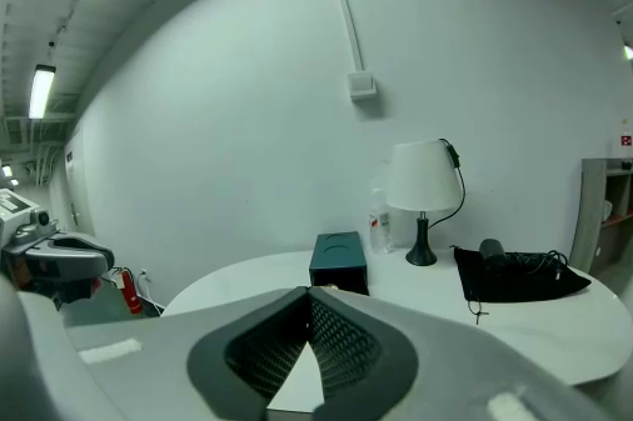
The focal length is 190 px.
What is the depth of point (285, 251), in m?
0.768
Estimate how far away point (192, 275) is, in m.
1.003
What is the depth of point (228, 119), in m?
0.746
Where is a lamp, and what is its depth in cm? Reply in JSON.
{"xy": [422, 184], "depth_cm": 41.8}
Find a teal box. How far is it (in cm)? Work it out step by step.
Location: (339, 260)
Edge pixels: (310, 262), (365, 262)
Span in the image = 365 - 310 = 55 px
True span ≈ 14.7 cm
Depth = focal length × true span / span in the image = 190 × 14.7 / 55 = 50.8 cm
